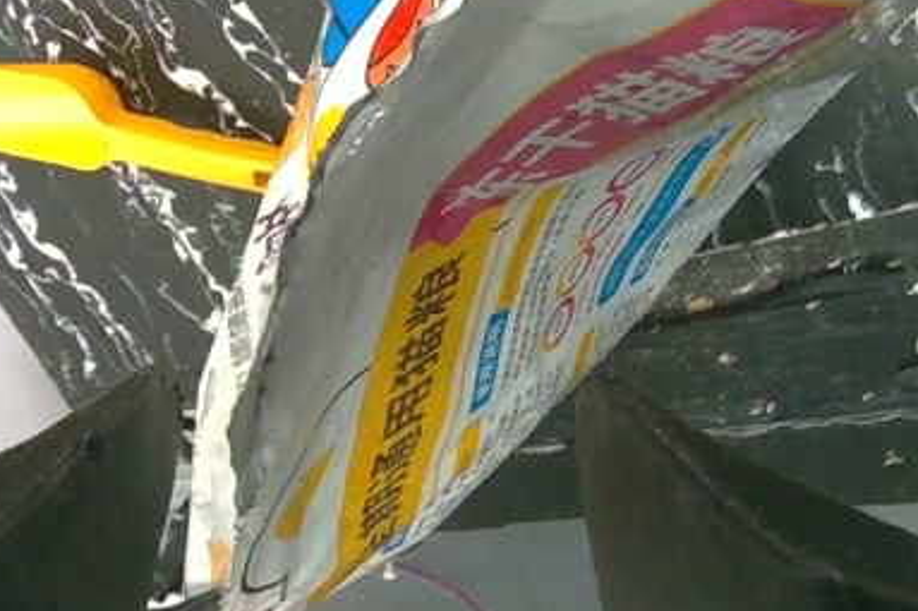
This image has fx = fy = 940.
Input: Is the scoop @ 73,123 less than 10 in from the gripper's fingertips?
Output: Nope
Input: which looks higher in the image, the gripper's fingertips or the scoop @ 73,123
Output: The scoop @ 73,123
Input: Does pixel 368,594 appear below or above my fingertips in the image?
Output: Below
